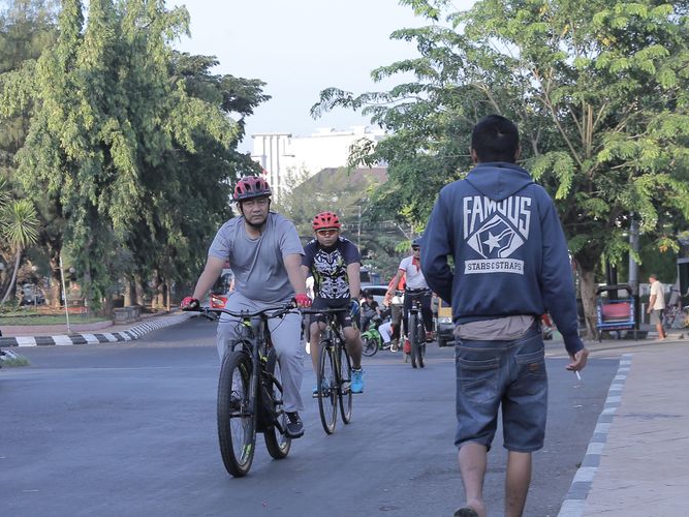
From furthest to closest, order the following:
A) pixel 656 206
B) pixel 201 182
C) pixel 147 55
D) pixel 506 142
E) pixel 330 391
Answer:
1. pixel 201 182
2. pixel 147 55
3. pixel 656 206
4. pixel 330 391
5. pixel 506 142

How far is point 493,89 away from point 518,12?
2.00 metres

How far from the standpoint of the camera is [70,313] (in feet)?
153

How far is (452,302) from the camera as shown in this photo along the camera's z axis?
5351 mm

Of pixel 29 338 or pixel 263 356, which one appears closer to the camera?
pixel 263 356

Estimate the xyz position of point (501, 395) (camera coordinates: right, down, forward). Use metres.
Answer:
(0.64, 0.56, 5.26)

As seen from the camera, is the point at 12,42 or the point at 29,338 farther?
the point at 12,42

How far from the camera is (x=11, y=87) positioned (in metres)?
41.7

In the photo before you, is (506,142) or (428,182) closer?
(506,142)

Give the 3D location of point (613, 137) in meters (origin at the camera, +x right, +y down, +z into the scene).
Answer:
(5.99, -2.71, 28.87)

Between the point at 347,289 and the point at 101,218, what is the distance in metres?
31.6

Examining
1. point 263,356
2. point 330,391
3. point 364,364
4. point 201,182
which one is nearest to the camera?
point 263,356

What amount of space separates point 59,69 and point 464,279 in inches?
1448

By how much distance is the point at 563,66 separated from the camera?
98.2ft

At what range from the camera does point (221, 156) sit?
52.2m

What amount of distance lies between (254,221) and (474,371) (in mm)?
3507

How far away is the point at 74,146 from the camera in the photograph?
39.7 metres

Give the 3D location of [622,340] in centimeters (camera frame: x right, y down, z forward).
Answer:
(667, 197, 3106)

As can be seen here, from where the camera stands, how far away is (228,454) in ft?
25.0

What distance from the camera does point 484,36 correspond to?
29866 mm

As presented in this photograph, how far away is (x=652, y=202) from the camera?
30049 millimetres

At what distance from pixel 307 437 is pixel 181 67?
46350mm

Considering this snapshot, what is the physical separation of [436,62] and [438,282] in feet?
83.1
